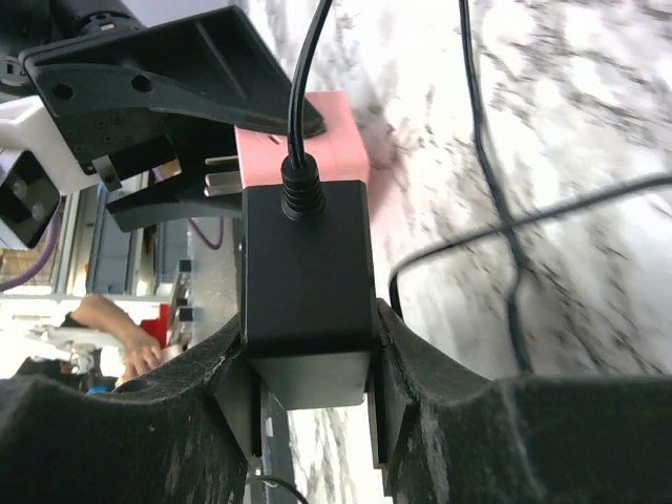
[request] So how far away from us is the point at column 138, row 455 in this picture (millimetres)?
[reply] Roughly 51 mm.
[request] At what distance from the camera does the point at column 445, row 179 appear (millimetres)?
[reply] It's 179 mm away.
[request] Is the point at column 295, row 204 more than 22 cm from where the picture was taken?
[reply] Nope.
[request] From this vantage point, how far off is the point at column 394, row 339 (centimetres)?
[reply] It's about 10.1 cm away.
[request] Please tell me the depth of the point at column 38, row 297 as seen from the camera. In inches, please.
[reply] Roughly 82.5 in.
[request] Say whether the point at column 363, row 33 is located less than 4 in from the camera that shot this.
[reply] Nope.
